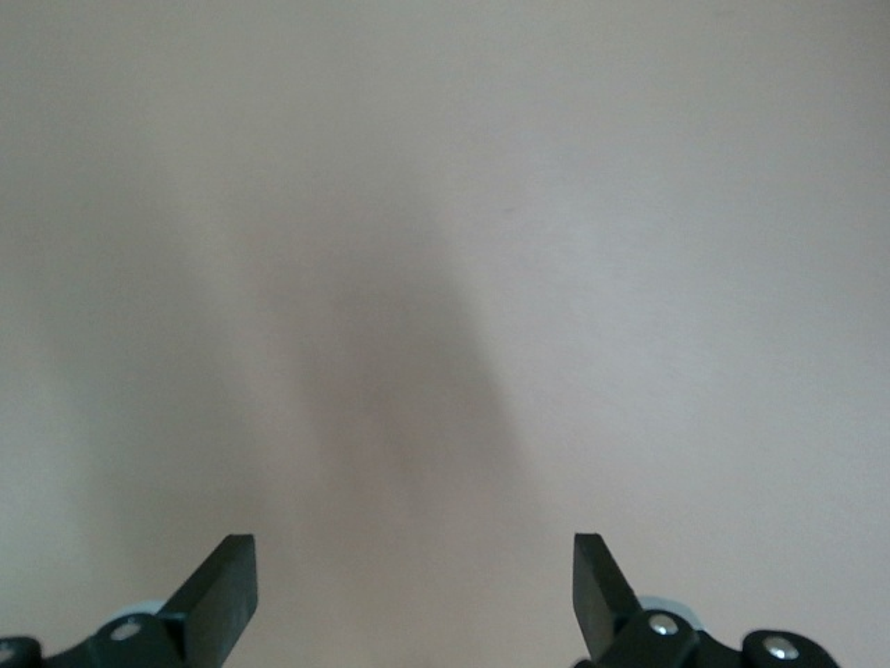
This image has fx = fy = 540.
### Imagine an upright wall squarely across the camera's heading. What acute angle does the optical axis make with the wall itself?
7°.

